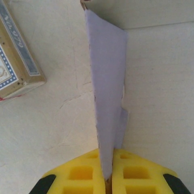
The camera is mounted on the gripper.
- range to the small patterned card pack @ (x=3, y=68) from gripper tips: 7 cm
